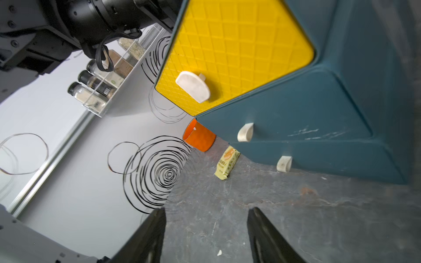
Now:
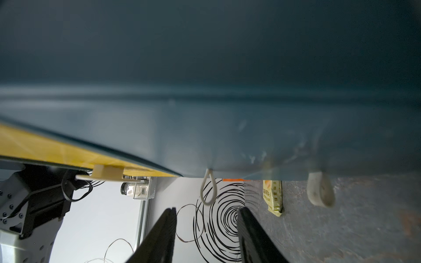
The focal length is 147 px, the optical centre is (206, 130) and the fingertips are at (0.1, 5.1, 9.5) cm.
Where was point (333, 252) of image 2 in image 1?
[257, 200]
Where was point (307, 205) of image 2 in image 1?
[252, 177]
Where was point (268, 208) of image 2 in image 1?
[217, 172]
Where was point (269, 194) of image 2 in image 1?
[225, 164]
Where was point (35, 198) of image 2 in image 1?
[42, 37]
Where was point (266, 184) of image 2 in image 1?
[225, 157]
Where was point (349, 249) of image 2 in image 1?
[268, 199]
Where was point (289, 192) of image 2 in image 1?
[240, 167]
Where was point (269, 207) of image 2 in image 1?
[218, 172]
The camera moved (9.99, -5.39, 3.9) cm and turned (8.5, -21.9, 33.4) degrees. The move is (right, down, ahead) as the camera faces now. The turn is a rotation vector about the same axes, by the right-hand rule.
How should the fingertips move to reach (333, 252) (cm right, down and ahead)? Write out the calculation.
Match in image 1: (257, 200)
Lens distortion: small
Corrected for the turn = (257, 200) rotated by (-8.5, 21.9, -33.4) degrees = (396, 178)
Parallax in y = 178 − 252 = -74 px
Pixels from centre = 178 − 130 = 48 px
Depth = (focal length × move down − pixels from centre × move ahead) / parallax = (147 × (-5.39) − 48 × 3.9) / (-74) = (-792.33 − 187.2) / (-74) = -979.53 / (-74) = 13.2 cm
Right of the camera ≈ 11.5 cm
Down from the camera ≈ 10.2 cm
From the fingertips = (right, down, depth) − fingertips = (11.5, 10.2, 13.2) − (0.1, 5.1, 9.5) = (11.4, 5.1, 3.7) cm
Between the fingers? no
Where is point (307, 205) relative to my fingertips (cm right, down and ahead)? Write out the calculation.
Match in image 1: (252, 177)
Lens distortion: small, but non-square pixels can throw off triangulation
Estimated depth ≈ 17.2 cm
Right of the camera ≈ 11.9 cm
Down from the camera ≈ 8.2 cm
From the fingertips = (right, down, depth) − fingertips = (11.9, 8.2, 17.2) − (0.1, 5.1, 9.5) = (11.8, 3.1, 7.7) cm
Between the fingers? no
